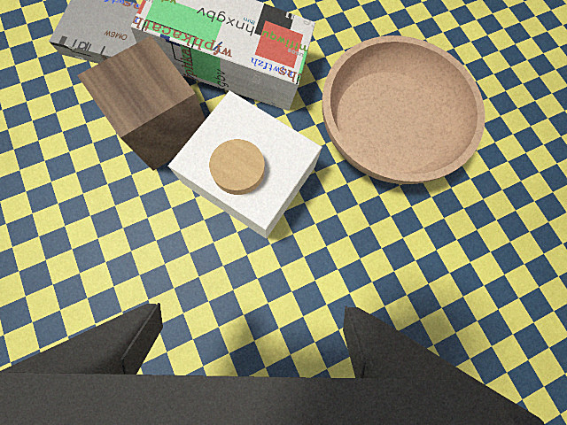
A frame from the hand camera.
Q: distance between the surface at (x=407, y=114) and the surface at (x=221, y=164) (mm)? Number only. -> 134
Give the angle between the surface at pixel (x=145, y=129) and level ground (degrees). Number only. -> 90
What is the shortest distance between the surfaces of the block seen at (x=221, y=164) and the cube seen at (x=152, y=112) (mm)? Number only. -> 6
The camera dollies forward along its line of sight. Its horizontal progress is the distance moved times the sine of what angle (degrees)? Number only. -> 14
